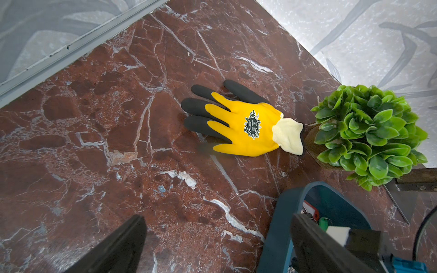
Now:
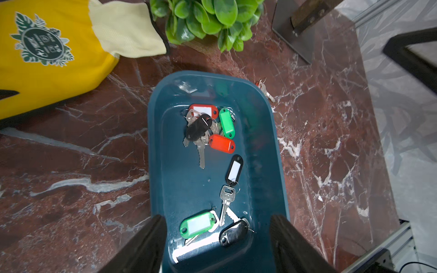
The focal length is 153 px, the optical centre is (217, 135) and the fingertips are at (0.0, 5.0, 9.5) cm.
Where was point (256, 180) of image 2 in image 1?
out of view
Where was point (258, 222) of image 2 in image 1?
out of view
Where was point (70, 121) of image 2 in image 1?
[236, 167]
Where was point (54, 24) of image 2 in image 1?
[260, 119]
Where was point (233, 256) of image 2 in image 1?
out of view
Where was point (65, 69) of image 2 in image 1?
[254, 141]
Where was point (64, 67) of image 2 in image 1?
[253, 140]
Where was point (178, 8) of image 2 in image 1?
[347, 154]
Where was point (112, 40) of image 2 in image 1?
[278, 136]
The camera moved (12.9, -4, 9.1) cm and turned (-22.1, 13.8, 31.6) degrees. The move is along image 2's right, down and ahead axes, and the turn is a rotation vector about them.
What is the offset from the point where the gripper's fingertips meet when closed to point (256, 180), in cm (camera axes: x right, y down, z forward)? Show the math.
In image 1: out of view, so can't triangulate
Estimated depth ≈ 24.2 cm
Right of the camera ≈ 6.2 cm
Down from the camera ≈ 6.5 cm
Offset = (right, down, depth) - fingertips = (6.2, 6.5, 24.2) - (0.0, 5.0, 9.5) = (6.2, 1.5, 14.7) cm
If I closed now, would that point be between the fingertips? no
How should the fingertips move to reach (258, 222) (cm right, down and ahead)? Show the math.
In image 1: out of view, so can't triangulate
Estimated depth ≈ 23.7 cm
Right of the camera ≈ 6.3 cm
Down from the camera ≈ 12.5 cm
Offset = (right, down, depth) - fingertips = (6.3, 12.5, 23.7) - (0.0, 5.0, 9.5) = (6.3, 7.5, 14.2) cm
If I closed now, would that point be between the fingertips? no
